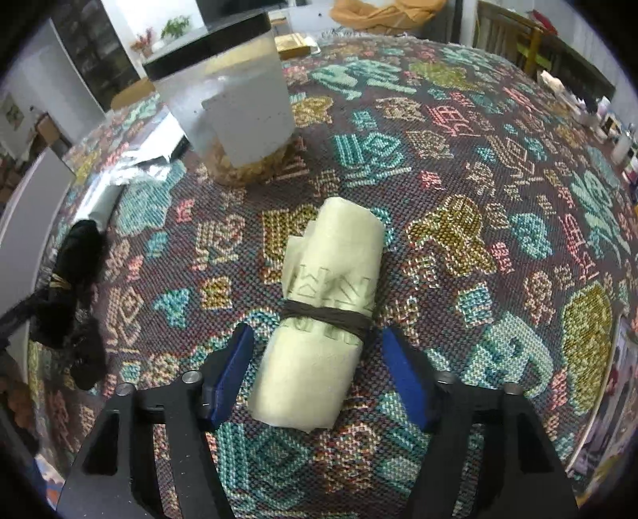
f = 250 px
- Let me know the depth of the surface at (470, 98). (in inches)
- 7.9 in
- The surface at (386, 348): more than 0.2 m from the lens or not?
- nope
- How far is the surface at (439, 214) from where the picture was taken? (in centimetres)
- 14.2 cm
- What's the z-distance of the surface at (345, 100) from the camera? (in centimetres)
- 21.1 cm
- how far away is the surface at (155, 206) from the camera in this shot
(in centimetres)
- 18.5 cm
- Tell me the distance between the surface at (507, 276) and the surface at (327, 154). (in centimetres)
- 15.5 cm
